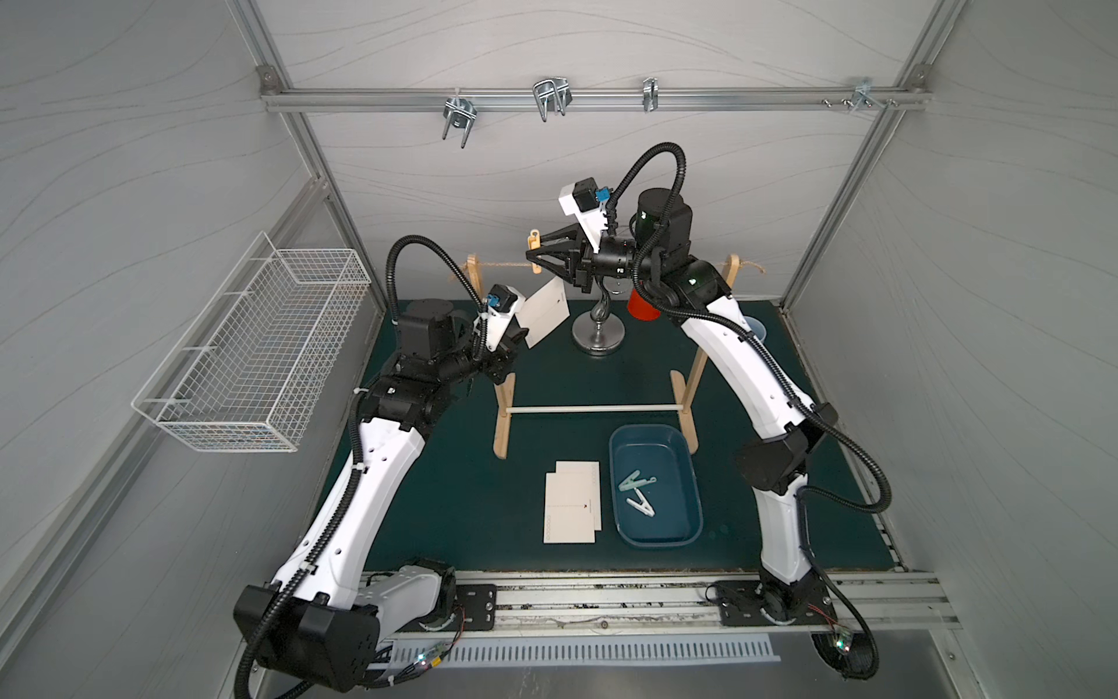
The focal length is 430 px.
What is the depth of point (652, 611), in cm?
75.1
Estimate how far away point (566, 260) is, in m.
0.593
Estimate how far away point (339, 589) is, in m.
0.387
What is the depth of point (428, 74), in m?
0.805
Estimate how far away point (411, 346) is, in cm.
52.0
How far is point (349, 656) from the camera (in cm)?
39.6
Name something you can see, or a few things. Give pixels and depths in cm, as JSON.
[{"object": "white clothespin", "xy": [644, 506], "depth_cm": 85.6}, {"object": "mint green clothespin", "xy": [628, 484], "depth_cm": 87.9}, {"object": "white wire basket", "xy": [260, 374], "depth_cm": 69.0}, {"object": "aluminium crossbar", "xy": [866, 97], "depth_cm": 78.6}, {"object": "teal plastic tray", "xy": [661, 452], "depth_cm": 94.1}]
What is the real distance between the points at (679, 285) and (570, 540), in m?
0.549
